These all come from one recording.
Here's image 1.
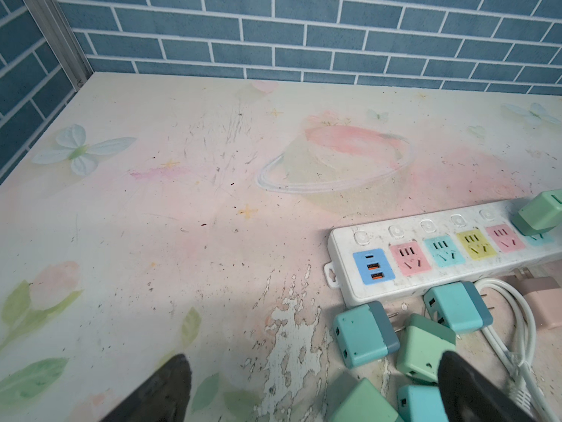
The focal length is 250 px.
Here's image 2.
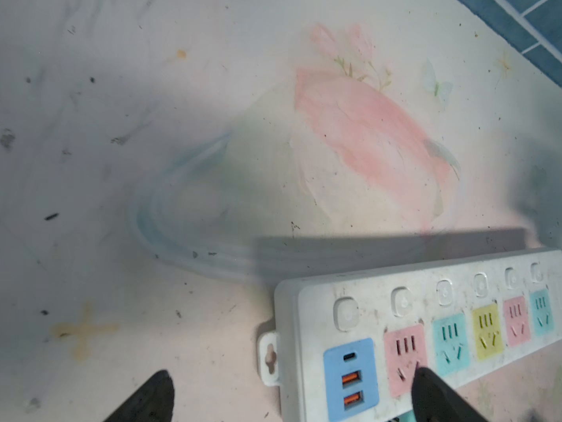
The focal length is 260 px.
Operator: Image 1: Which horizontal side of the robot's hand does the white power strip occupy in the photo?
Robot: right
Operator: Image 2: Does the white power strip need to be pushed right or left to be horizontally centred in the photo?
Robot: left
